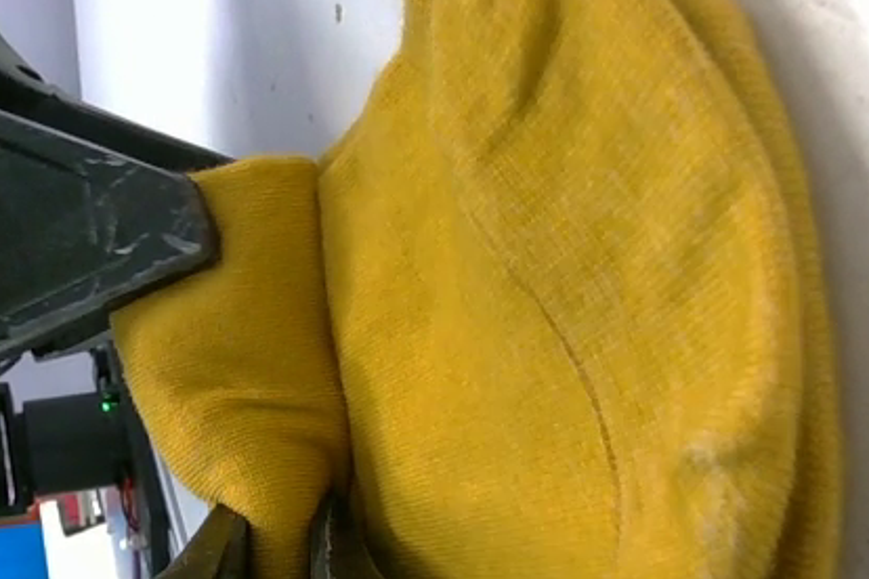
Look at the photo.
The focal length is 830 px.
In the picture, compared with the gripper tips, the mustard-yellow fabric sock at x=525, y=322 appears higher.
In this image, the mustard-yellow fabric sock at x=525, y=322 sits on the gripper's right.
